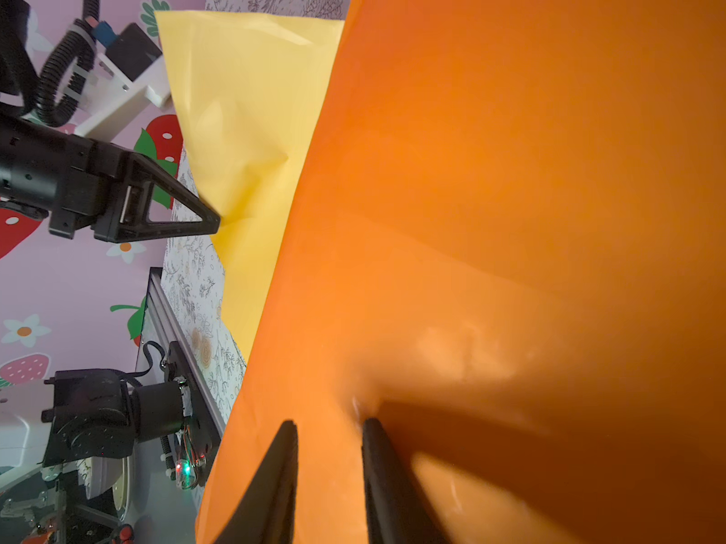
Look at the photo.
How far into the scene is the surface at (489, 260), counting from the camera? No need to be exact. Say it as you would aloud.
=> seventy-seven millimetres
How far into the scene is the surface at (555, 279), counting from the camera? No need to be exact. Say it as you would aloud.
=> seventy millimetres
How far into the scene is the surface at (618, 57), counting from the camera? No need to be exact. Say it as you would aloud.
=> sixty-three millimetres
